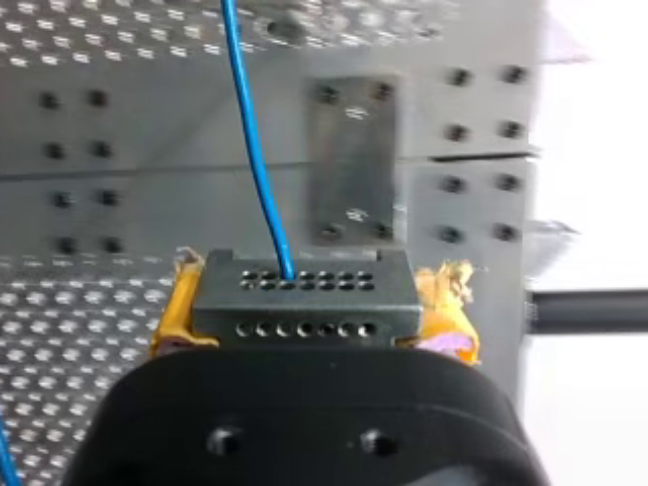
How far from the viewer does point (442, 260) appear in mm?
374

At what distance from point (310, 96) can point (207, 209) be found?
3.72 inches

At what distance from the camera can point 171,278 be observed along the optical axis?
15.34 inches

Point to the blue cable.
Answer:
(256,152)

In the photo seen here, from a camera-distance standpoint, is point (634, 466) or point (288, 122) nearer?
point (288, 122)

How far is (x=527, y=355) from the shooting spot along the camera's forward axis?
418 millimetres

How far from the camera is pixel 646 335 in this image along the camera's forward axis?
0.41m

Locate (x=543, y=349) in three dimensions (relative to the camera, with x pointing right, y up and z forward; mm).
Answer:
(149, -72, 416)

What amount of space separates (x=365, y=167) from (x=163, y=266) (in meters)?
0.14

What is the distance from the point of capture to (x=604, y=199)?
393mm

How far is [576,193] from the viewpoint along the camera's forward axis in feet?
1.28

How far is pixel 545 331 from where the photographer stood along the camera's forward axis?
41.0 centimetres

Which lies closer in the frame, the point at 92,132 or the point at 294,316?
the point at 294,316

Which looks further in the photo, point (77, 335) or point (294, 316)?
point (77, 335)

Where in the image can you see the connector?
(302, 294)

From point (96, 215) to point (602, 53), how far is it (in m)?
0.32

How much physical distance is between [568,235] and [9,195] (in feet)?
1.16

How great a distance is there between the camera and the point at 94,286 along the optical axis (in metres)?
0.39

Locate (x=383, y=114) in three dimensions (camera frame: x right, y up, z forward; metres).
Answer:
(0.034, 0.074, 0.352)
